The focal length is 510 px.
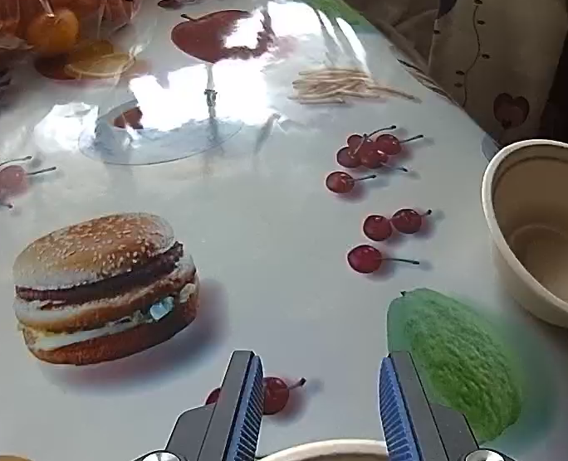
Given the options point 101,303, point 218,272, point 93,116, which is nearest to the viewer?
point 101,303

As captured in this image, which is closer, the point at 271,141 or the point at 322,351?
the point at 322,351

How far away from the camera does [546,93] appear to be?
0.515 m

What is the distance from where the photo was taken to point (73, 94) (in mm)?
328

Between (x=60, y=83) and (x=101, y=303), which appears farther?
(x=60, y=83)

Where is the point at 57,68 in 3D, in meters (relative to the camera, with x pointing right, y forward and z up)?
(-0.172, 0.345, 0.122)

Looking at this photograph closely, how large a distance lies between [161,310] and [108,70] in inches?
8.15

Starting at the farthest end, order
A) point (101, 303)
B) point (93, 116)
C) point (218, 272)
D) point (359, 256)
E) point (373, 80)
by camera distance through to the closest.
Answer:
point (373, 80) > point (93, 116) > point (359, 256) > point (218, 272) > point (101, 303)

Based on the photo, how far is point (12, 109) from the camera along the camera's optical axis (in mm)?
310

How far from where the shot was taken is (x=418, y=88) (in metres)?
0.381

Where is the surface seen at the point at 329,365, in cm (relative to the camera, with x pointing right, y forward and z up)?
(2.1, 23.7, -6.4)

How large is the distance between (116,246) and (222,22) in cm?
24.7

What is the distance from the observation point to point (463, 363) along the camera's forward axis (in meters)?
0.247

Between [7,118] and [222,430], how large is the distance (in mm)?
299

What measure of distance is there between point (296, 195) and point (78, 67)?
7.78 inches

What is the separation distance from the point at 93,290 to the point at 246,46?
243 mm

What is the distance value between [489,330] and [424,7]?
0.562 meters

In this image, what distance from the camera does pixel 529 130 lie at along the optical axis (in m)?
0.540

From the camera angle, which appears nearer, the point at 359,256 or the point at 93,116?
the point at 359,256

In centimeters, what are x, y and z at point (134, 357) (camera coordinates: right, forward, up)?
(-6.9, 22.2, -5.8)

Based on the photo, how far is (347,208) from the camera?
0.302 metres

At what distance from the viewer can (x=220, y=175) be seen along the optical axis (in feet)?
0.991

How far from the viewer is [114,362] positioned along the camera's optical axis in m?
0.219
